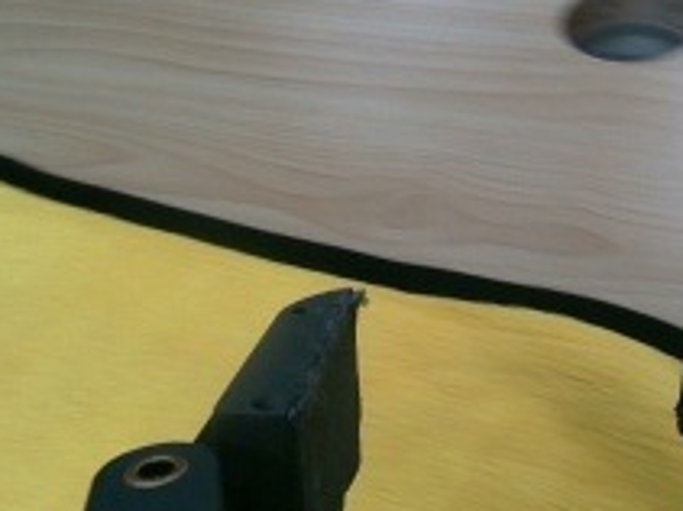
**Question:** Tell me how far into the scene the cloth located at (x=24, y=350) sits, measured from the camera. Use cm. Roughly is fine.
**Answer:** ~21 centimetres.

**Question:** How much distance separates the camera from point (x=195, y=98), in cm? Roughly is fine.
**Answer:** ~27 centimetres.

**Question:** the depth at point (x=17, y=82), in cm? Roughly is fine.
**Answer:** ~31 centimetres.

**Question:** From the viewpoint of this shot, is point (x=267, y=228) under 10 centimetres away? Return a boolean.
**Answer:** False

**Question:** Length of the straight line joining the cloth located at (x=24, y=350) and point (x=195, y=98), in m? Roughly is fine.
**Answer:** ~0.11 metres.

